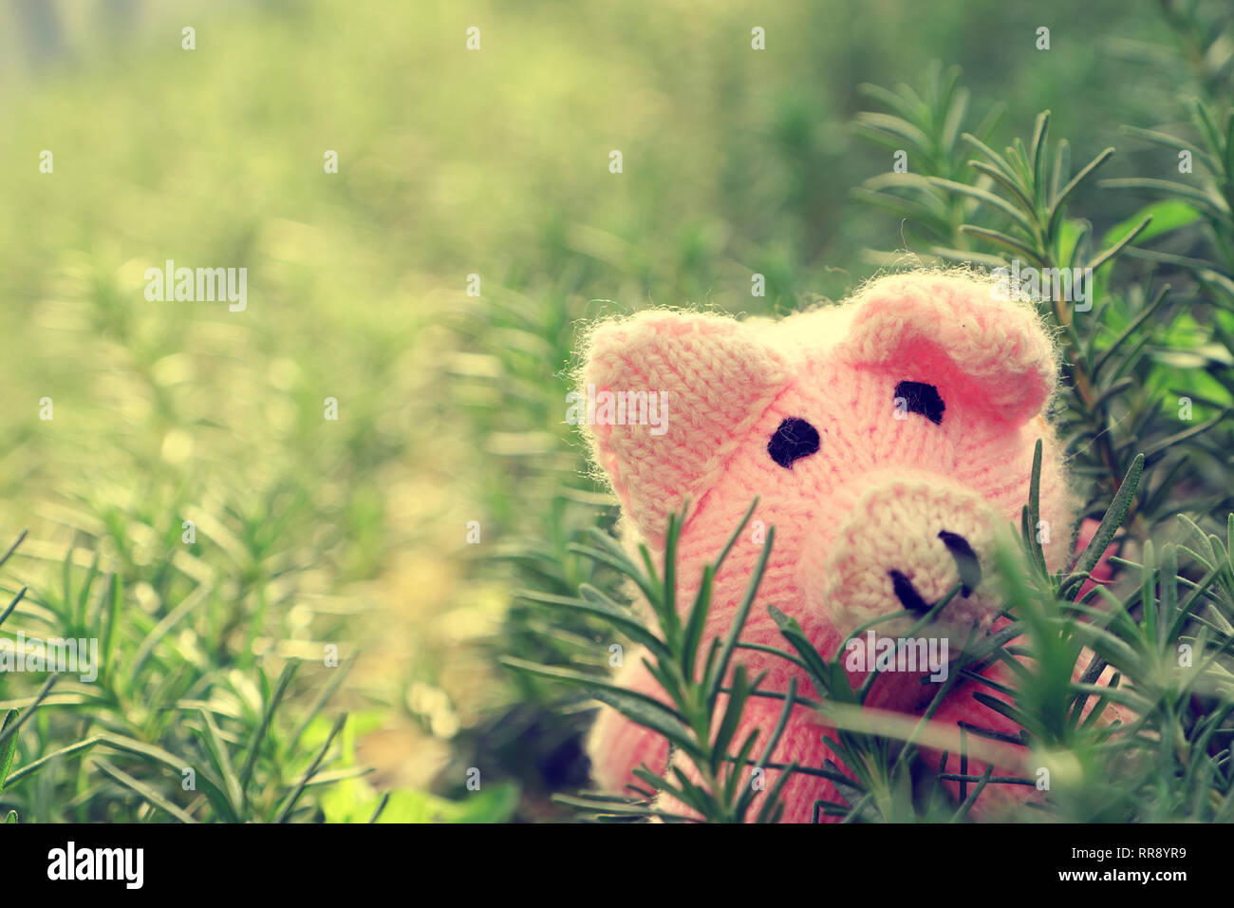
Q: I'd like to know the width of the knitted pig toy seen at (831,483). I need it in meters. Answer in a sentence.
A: The physical width of the knitted pig toy seen at (831,483) comes out to 0.108 m.
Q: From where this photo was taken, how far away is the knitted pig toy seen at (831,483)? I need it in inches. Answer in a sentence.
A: Measured from the camera, the knitted pig toy seen at (831,483) is 7.4 in away.
